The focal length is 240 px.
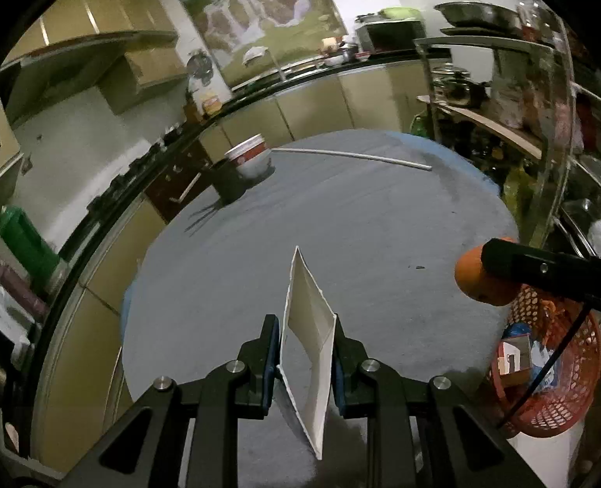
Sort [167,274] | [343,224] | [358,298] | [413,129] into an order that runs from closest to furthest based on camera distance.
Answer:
[358,298], [343,224], [167,274], [413,129]

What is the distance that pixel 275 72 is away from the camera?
1.65 m

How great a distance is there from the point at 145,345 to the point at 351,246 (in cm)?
42.1

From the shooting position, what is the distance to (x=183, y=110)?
1769 mm

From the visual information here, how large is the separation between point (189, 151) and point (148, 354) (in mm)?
1050

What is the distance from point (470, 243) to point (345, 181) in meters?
0.29

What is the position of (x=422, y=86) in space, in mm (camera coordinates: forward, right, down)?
(1203, 823, -1085)

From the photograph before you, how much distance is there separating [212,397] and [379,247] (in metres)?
0.31

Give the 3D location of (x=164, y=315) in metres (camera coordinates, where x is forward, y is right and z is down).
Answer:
(0.398, -0.267, 0.137)

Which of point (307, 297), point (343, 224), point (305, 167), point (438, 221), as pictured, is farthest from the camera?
point (305, 167)

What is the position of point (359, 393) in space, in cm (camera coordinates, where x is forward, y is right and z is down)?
(6.6, 2.0, 4.9)

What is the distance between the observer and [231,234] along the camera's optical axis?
501 millimetres

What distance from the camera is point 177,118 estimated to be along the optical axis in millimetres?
1801

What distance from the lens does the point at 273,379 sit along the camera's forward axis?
0.08 meters

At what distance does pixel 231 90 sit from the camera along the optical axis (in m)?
1.77

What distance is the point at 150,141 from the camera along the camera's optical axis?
4.834ft

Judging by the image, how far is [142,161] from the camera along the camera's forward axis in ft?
3.40

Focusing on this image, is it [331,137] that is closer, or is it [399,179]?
[399,179]

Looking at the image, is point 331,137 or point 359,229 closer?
point 359,229

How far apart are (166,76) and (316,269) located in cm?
194.7

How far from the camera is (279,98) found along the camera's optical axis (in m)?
1.37

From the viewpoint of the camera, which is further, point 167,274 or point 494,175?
point 494,175

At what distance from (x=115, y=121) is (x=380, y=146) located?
1.71 m
